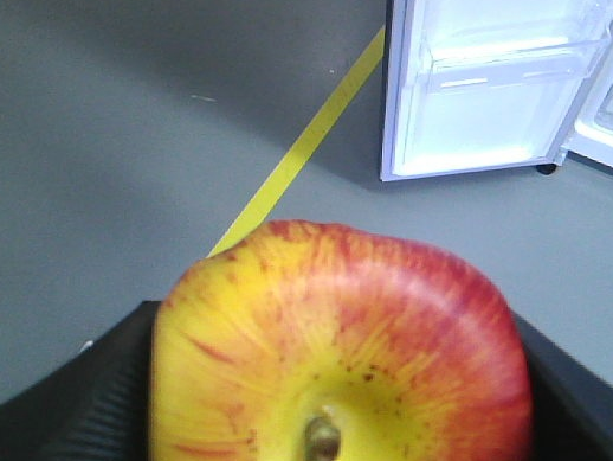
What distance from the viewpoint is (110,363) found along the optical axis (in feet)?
0.31

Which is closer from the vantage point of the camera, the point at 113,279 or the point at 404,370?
the point at 404,370

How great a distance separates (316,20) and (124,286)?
89.4cm

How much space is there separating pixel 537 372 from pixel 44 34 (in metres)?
1.86

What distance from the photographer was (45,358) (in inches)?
47.54

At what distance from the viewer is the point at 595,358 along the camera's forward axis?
112.4 centimetres

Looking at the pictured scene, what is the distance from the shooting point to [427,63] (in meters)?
0.94

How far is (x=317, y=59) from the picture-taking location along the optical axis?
5.089 feet

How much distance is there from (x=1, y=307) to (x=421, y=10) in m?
1.03

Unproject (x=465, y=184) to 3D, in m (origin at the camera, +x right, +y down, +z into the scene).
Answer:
(0.368, -0.107, 1.331)

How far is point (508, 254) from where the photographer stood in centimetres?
124.0

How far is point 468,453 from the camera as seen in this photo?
9.3 centimetres

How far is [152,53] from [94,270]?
0.65 m

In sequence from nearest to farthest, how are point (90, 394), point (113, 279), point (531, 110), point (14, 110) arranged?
point (90, 394) → point (531, 110) → point (113, 279) → point (14, 110)

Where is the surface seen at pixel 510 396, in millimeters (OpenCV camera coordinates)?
(32, 26, 93)

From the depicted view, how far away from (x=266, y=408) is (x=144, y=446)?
23 mm

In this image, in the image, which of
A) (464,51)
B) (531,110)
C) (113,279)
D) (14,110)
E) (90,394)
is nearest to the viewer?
(90,394)

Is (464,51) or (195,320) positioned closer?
(195,320)

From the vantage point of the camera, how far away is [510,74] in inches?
37.62

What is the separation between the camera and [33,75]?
160.4cm

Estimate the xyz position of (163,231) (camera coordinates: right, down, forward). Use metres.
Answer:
(-0.319, 0.002, 1.329)

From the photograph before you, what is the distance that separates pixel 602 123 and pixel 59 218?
1.24 m
